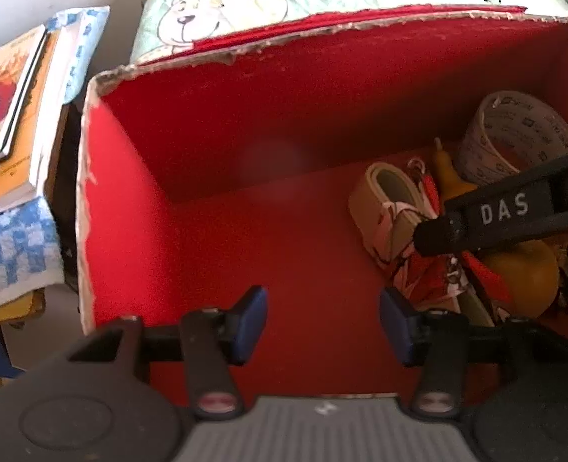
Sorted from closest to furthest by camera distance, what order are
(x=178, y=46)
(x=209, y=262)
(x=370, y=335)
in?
(x=370, y=335) → (x=209, y=262) → (x=178, y=46)

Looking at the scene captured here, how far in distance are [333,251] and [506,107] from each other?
0.16 metres

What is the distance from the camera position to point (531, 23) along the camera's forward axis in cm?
15.3

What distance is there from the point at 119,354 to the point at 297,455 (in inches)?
1.92

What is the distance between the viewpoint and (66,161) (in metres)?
0.34

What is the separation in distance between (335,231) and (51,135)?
0.29 m

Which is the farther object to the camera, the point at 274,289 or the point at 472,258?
the point at 274,289

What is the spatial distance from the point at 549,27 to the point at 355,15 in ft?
0.42

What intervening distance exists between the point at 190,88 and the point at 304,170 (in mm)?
110

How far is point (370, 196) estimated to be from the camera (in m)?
0.21

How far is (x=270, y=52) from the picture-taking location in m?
0.15

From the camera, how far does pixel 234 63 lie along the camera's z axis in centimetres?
15.1

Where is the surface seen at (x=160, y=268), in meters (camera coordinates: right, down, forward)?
(-0.065, 0.020, 0.189)

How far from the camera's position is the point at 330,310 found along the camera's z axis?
0.726 ft

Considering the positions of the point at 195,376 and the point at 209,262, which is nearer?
the point at 195,376

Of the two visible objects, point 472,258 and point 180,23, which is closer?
point 472,258

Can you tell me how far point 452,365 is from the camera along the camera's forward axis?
0.07 metres

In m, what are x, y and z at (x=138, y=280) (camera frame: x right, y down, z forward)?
(-0.063, 0.022, 0.152)

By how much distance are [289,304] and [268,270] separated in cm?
2.6

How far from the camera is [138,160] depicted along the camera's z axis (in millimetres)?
188

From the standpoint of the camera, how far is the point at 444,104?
0.699ft

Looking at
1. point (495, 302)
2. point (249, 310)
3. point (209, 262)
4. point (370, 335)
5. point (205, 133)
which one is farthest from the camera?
point (209, 262)

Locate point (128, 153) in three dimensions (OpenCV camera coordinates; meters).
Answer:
(-0.079, -0.037, 0.172)
